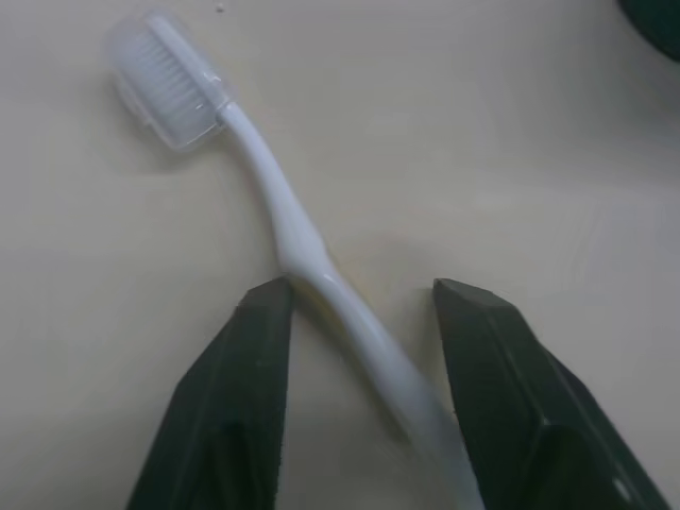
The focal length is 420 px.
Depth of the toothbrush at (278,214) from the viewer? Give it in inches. The estimated depth of the toothbrush at (278,214) from the camera is 3.8 in.
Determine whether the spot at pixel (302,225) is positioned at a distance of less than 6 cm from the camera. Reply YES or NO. NO
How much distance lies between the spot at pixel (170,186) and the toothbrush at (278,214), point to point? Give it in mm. Going straight from the spot at pixel (170,186) to the toothbrush at (278,214) covers 30 mm.
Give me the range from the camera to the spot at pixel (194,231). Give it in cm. In camera coordinates, the spot at pixel (194,231) has a depth of 10.1 cm.
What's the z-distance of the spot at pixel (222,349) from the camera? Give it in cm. In this image, the depth of the spot at pixel (222,349) is roughly 7.1 cm.
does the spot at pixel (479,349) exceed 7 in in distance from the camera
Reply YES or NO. NO
